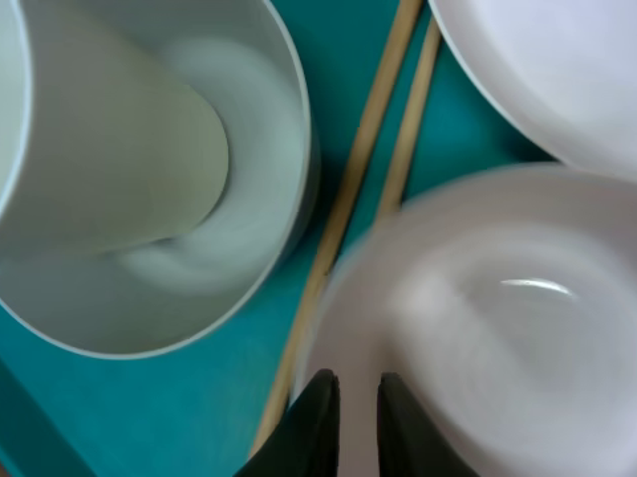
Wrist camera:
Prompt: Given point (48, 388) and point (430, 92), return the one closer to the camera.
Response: point (430, 92)

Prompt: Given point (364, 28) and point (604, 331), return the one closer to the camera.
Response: point (604, 331)

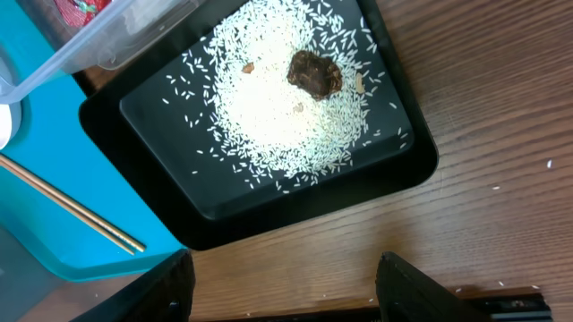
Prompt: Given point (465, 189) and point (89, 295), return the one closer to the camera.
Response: point (465, 189)

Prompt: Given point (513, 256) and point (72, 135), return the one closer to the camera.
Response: point (513, 256)

